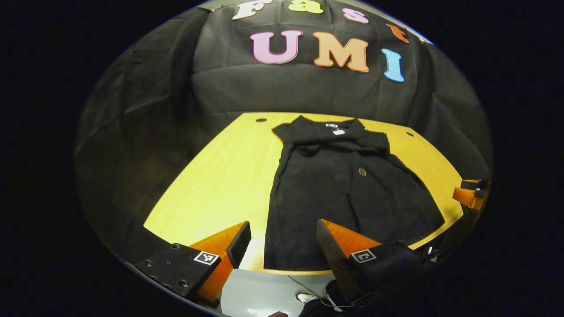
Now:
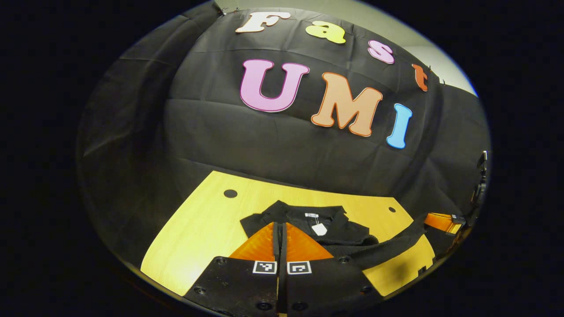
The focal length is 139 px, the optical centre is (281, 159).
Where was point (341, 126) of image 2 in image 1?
[340, 64]
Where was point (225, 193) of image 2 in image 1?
[256, 120]
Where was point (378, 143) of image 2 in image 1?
[378, 77]
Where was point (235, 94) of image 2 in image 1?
[250, 57]
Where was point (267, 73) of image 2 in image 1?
[271, 40]
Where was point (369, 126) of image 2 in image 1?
[364, 63]
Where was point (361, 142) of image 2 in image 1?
[362, 77]
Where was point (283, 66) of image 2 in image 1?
[282, 33]
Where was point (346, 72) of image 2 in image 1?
[331, 31]
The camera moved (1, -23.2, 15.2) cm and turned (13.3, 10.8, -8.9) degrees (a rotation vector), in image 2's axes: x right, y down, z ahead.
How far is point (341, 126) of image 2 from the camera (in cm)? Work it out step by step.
Match in image 1: (340, 64)
Lens distortion: too large to triangulate
Estimated depth ≈ 58.9 cm
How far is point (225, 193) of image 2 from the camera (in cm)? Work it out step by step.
Match in image 1: (256, 120)
Lens distortion: too large to triangulate
Estimated depth ≈ 47.9 cm
